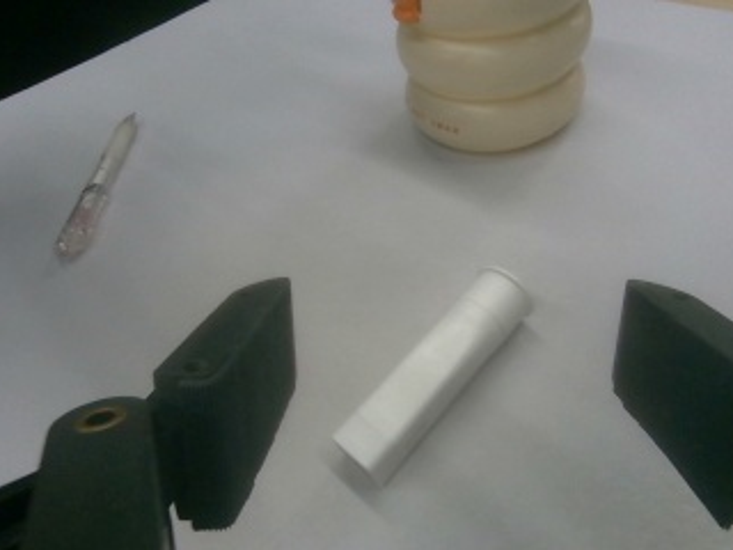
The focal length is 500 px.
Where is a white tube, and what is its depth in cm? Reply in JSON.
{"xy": [436, 370], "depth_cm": 17.3}
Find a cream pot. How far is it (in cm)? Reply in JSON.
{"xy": [495, 69], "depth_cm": 23.5}
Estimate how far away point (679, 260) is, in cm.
21.5
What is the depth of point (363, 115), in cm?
32.5
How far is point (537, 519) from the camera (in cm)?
15.8
